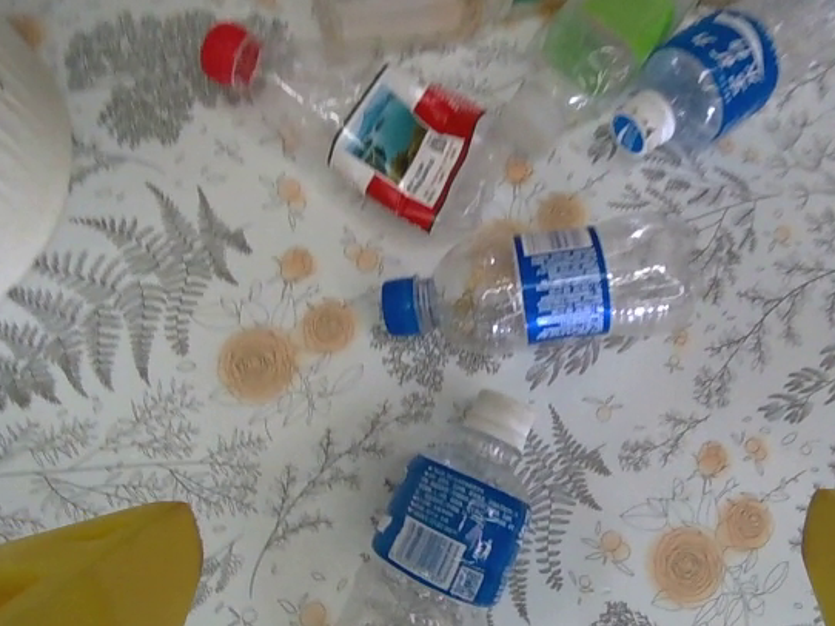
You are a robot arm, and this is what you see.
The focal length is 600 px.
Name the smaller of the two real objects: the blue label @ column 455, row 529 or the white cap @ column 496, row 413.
The white cap
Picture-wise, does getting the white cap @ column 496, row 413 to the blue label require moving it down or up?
Down
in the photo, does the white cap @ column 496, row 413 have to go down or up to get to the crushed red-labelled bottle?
Up
